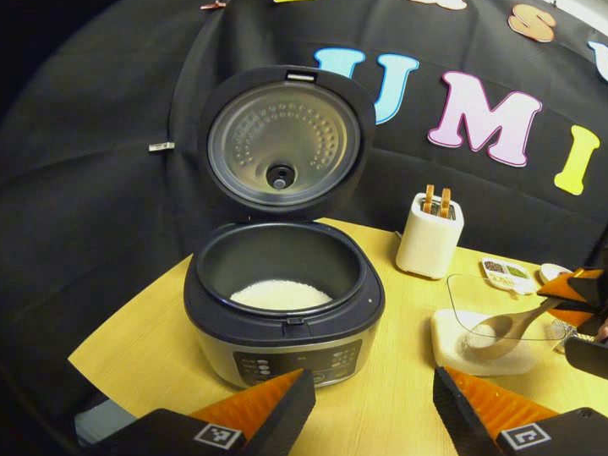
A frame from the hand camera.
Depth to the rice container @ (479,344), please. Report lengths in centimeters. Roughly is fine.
That's 27 centimeters.

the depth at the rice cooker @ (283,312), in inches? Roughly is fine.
Approximately 9 inches.

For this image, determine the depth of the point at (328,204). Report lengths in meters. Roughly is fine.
Approximately 0.41 meters.

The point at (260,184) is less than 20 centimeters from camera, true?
no

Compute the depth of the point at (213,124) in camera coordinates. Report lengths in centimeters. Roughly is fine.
Depth: 30 centimeters.

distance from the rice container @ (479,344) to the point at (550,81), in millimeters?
Estimated: 951 millimeters.

